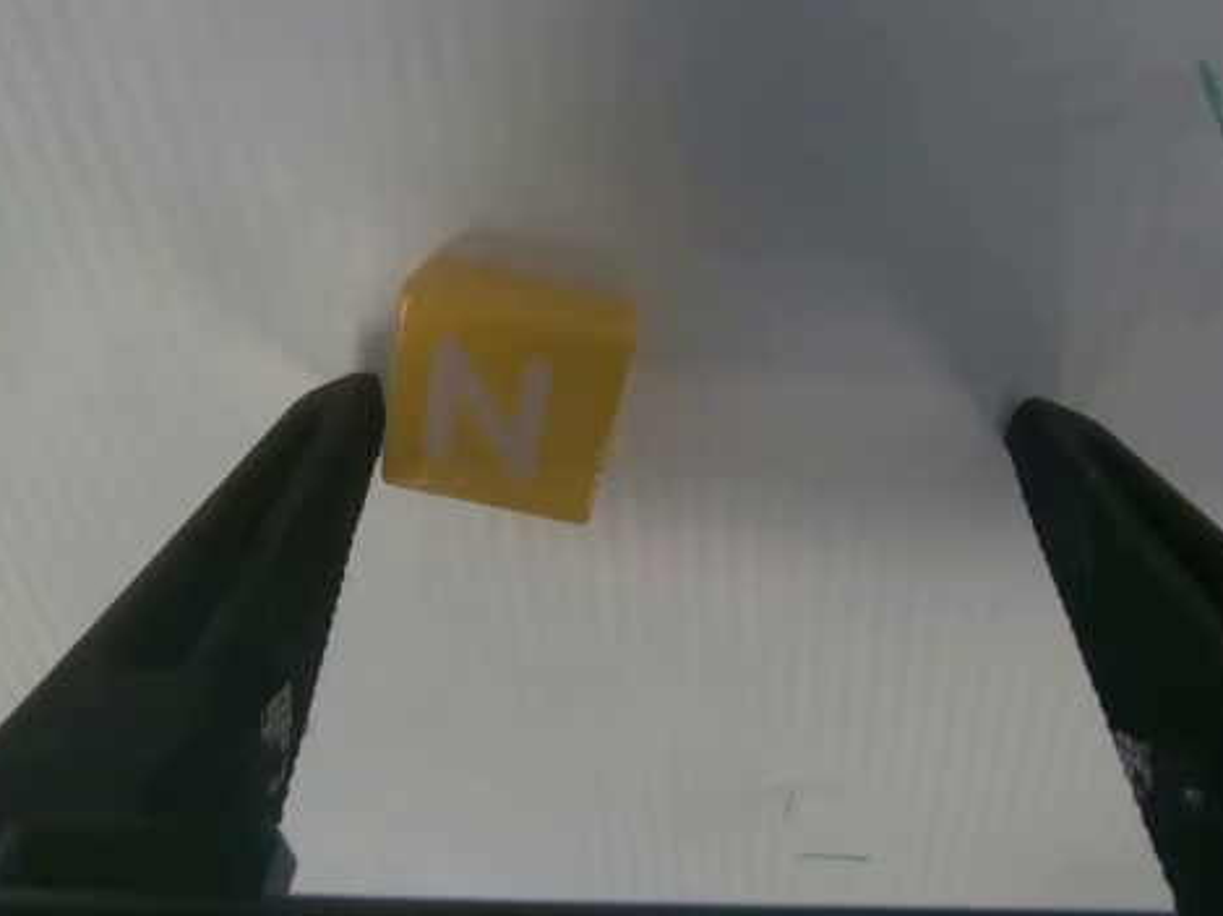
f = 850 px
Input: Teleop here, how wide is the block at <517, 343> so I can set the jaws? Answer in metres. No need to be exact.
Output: 0.03 m.
